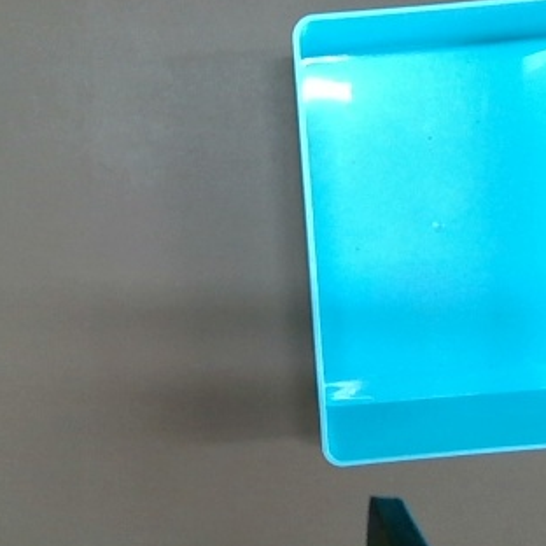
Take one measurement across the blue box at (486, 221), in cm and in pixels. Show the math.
Real span ≈ 32.3 cm
Edge pixels: (470, 2), (503, 449)
Span in pixels = √((503 − 470)² + (449 − 2)²) = 448 px
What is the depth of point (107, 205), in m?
0.570
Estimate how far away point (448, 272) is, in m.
0.572
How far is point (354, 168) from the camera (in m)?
0.564
